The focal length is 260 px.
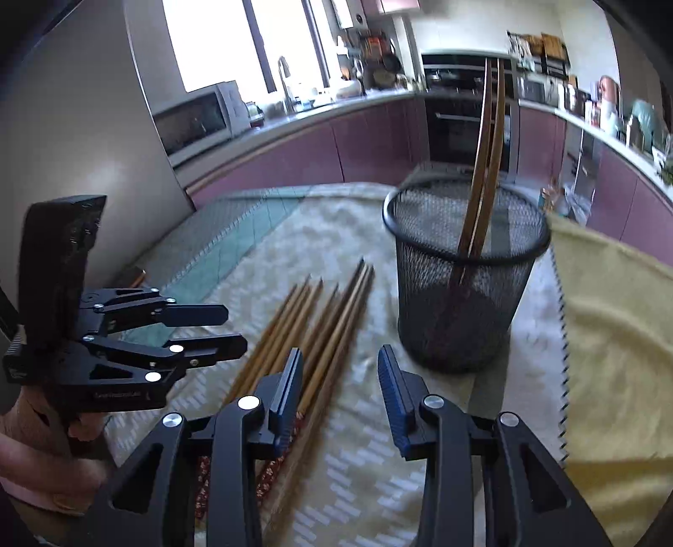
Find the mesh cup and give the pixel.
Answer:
(467,274)

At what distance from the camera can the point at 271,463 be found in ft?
0.414

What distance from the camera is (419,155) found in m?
2.025

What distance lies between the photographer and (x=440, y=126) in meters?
1.736

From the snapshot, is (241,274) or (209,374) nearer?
(209,374)

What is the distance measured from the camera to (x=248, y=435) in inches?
2.57

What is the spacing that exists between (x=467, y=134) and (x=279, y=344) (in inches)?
90.19

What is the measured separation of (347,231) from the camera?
286 mm

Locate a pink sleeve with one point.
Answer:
(30, 497)

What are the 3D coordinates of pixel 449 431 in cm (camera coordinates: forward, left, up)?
(6.3, -3.3, -4.1)

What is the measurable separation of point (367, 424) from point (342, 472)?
3.3 centimetres

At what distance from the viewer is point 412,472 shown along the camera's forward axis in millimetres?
111

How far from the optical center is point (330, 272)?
24.5 cm

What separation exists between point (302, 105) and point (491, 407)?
1750 mm

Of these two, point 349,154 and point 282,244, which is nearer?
point 282,244

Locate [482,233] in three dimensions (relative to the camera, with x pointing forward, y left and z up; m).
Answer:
(0.127, -0.081, 0.033)

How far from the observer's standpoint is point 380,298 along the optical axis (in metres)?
0.207

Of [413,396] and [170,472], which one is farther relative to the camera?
[413,396]

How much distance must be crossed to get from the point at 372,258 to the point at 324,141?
919mm
